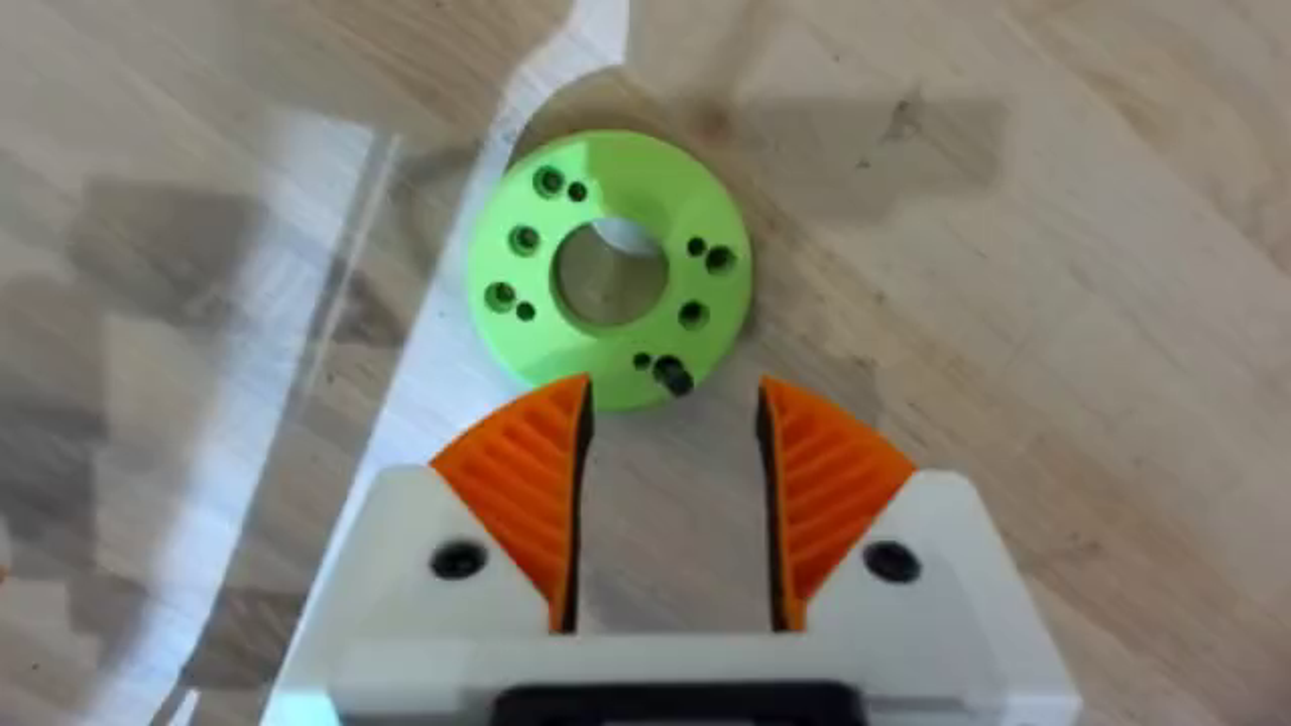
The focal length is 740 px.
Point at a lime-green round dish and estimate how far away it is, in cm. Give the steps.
Position in the image: (602, 174)
Opposite edges: (480, 220), (744, 316)
Size in pixels = sqrt((744 - 480)**2 + (316 - 220)**2) = 281 px
Physical size ~ 8.6 cm
Distance = focal length * physical size / size in pixels = 740 * 8.6 / 281 = 22.6 cm
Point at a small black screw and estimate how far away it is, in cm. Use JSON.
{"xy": [894, 565], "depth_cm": 11.7}
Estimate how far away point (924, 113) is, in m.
0.241
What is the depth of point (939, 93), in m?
0.239
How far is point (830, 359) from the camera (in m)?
0.260
